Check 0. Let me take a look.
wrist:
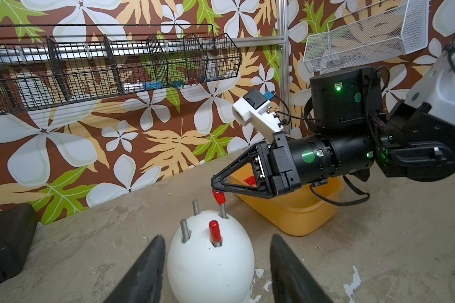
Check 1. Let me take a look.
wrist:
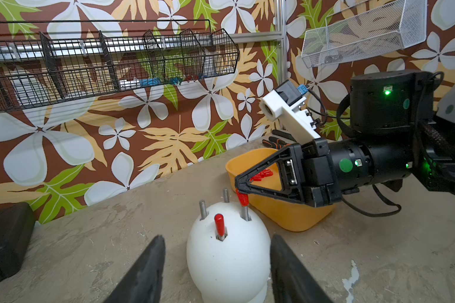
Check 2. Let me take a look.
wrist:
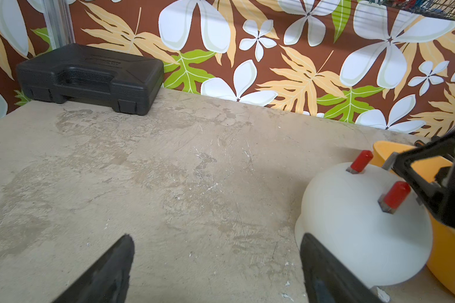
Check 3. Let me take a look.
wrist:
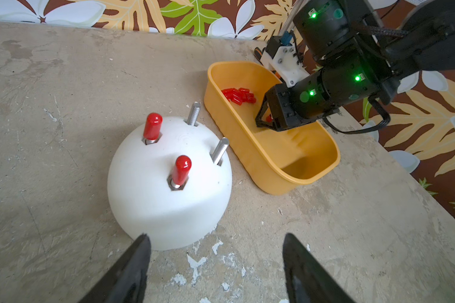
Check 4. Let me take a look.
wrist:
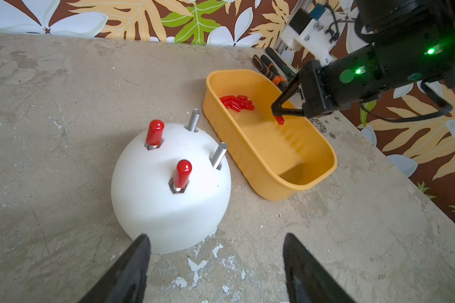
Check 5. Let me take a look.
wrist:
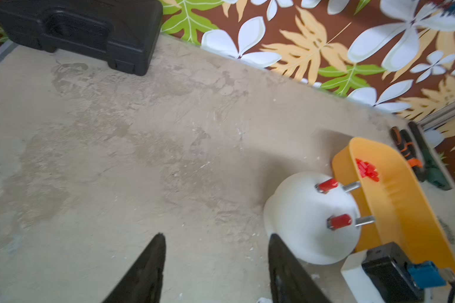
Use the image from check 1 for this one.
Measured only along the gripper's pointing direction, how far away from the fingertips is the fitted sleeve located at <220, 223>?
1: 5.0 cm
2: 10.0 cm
2
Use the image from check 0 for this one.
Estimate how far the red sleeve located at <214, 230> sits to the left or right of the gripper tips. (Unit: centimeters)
Left 0.5 cm.
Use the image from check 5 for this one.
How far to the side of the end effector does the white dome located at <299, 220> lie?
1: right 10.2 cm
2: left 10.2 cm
1
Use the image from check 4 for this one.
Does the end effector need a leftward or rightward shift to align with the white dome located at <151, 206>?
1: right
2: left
2
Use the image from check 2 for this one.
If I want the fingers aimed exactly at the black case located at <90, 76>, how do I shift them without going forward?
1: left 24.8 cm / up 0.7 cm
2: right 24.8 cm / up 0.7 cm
1
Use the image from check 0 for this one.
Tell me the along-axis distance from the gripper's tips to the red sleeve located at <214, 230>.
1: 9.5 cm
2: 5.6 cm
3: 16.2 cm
1
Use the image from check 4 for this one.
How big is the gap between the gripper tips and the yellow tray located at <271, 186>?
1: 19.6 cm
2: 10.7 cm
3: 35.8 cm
1
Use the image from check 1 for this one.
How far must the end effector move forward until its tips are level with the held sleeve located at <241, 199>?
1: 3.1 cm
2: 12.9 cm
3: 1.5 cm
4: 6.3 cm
2
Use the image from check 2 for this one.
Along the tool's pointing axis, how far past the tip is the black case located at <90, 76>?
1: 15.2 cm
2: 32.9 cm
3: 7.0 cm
2
